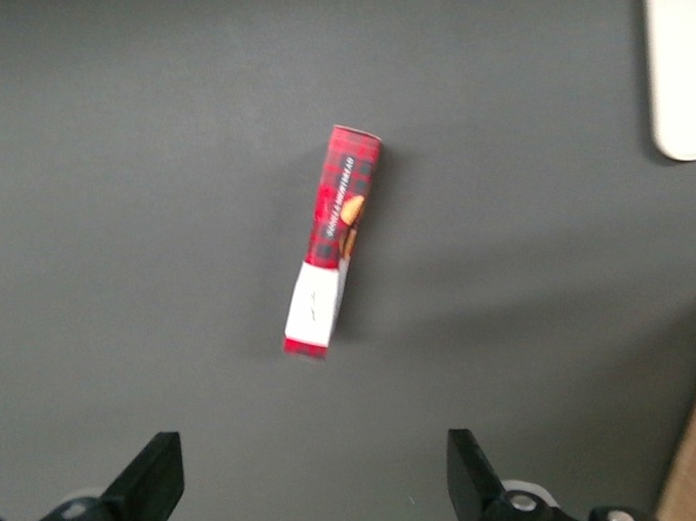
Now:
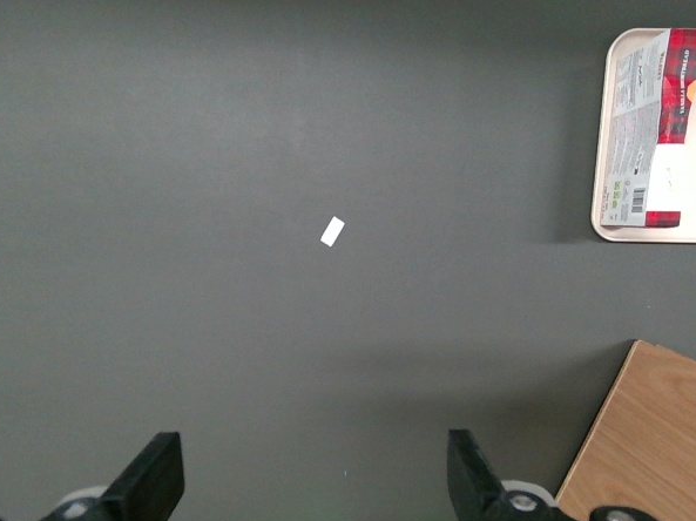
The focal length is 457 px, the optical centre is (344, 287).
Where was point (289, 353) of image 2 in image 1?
[311, 385]
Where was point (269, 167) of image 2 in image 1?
[230, 177]
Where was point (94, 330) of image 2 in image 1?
[93, 405]
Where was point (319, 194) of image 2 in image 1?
[298, 194]
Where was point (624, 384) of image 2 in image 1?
out of view
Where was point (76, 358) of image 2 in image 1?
[85, 438]
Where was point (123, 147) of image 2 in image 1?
[59, 197]
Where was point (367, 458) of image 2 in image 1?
[429, 479]
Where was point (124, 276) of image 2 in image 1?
[107, 341]
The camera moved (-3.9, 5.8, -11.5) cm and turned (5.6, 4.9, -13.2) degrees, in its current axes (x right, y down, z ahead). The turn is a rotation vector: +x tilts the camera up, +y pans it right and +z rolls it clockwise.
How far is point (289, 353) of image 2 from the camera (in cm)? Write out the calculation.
Same point in image 1: (311, 385)
Lens distortion: small
With the camera's turn undone = (311, 385) rotated by (-5.6, -4.9, 13.2) degrees = (243, 419)
Shift in y = 419 - 353 = 66 px
Pixels from centre = 419 - 287 = 132 px
Depth = (focal length × move down - pixels from centre × move ahead) / shift = (457 × 5.8 - 132 × (-11.5)) / 66 = (2650.6 - (-1518)) / 66 = 4168.6 / 66 = 63.2 cm
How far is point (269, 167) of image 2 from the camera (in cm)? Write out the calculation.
Same point in image 1: (230, 177)
Lens distortion: small
With the camera's turn undone = (230, 177) rotated by (-5.6, -4.9, 13.2) degrees = (214, 194)
Shift in x = 214 - 269 = -55 px
Pixels from centre = 214 - 344 = -130 px
Depth = (focal length × move right - pixels from centre × move ahead) / shift = (457 × (-3.9) - (-130) × (-11.5)) / (-55) = (-1782.3 - 1495) / (-55) = -3277.3 / (-55) = 59.6 cm
